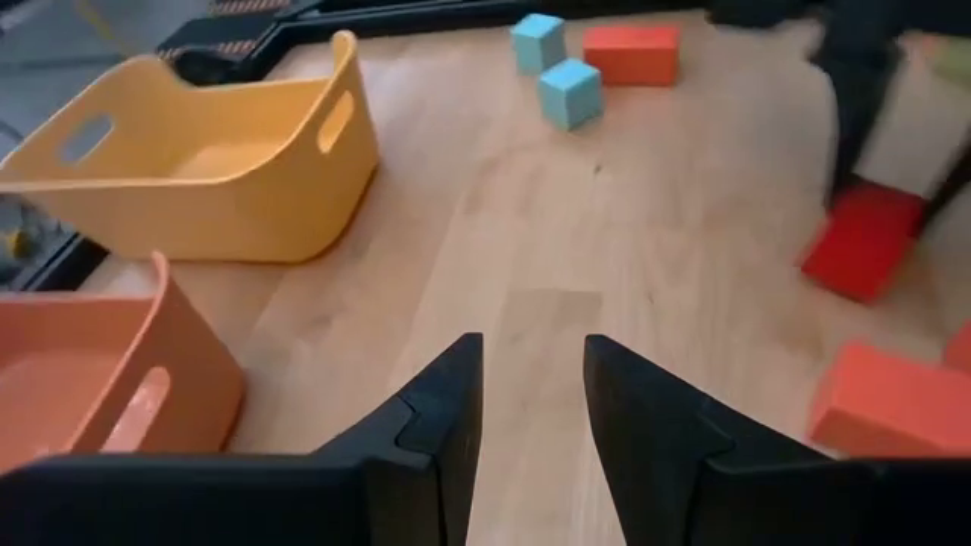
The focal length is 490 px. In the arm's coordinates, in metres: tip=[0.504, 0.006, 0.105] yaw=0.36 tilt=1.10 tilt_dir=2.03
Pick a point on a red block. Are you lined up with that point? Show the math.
Red block: pixel (865, 241)
Going straight down, the gripper lands at: (570, 511)
Error right in the image ≈ 0.136 m
Error up in the image ≈ 0.090 m
Image right, in the arm's axes = (cos(yaw), sin(yaw)) = (cos(0.36), sin(0.36)) = (0.936, 0.352)
Image up, in the arm's axes = (-sin(yaw), cos(yaw)) = (-0.352, 0.936)
Move = error right × image right + error up × image up = 0.136 × (0.936, 0.352) + 0.090 × (-0.352, 0.936) = (0.096, 0.132) m
Target = tip + move = (0.504, 0.006) + (0.096, 0.132) = (0.600, 0.138) m
Distance to move = √(0.096² + 0.132²) = 0.163 m
Lined up (within 0.02 m)? 0.163 ≥ 0.02, so no
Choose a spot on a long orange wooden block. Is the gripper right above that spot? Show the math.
Long orange wooden block: pixel (631, 52)
Going straight down, the gripper lands at: (570, 511)
Error right in the image ≈ 0.075 m
Error up in the image ≈ 0.269 m
Image right, in the arm's axes = (cos(yaw), sin(yaw)) = (cos(0.36), sin(0.36)) = (0.936, 0.352)
Image up, in the arm's axes = (-sin(yaw), cos(yaw)) = (-0.352, 0.936)
Move = error right × image right + error up × image up = 0.075 × (0.936, 0.352) + 0.269 × (-0.352, 0.936) = (-0.024, 0.278) m
Target = tip + move = (0.504, 0.006) + (-0.024, 0.278) = (0.480, 0.284) m
Distance to move = √((-0.024)² + 0.278²) = 0.279 m
Lined up (within 0.02 m)? 0.279 ≥ 0.02, so no
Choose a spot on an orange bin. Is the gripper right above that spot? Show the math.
Orange bin: pixel (123, 381)
Going straight down, the gripper lands at: (570, 511)
Error right in the image ≈ -0.146 m
Error up in the image ≈ 0.028 m
Image right, in the arm's axes = (cos(yaw), sin(yaw)) = (cos(0.36), sin(0.36)) = (0.936, 0.352)
Image up, in the arm's axes = (-sin(yaw), cos(yaw)) = (-0.352, 0.936)
Move = error right × image right + error up × image up = -0.146 × (0.936, 0.352) + 0.028 × (-0.352, 0.936) = (-0.147, -0.025) m
Target = tip + move = (0.504, 0.006) + (-0.147, -0.025) = (0.357, -0.019) m
Distance to move = √((-0.147)² + (-0.025)²) = 0.149 m
Lined up (within 0.02 m)? 0.149 ≥ 0.02, so no
